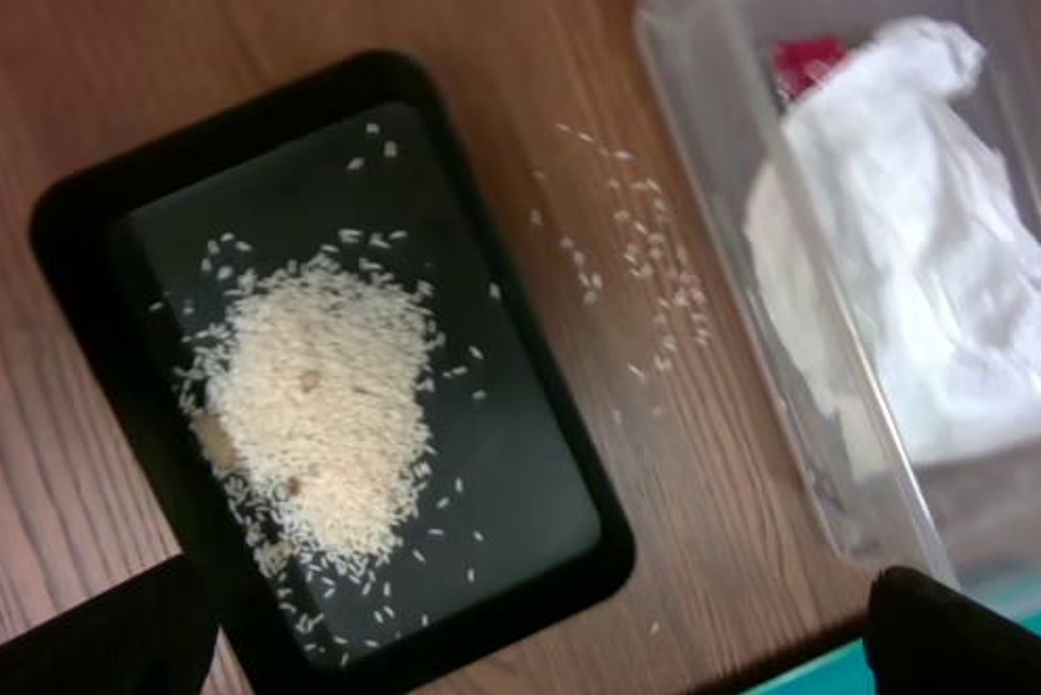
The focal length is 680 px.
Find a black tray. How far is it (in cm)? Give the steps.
Pixel: (246, 175)
Endpoints: (211, 119), (454, 666)
Apparent size = √((454 - 211)² + (666 - 119)²) = 599 px
True size ≈ 29.8 cm
Distance = focal length × true size / apparent size = 680 × 29.8 / 599 = 33.8 cm
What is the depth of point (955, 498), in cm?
36.5
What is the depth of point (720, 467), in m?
0.36
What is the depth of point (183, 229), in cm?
33.0
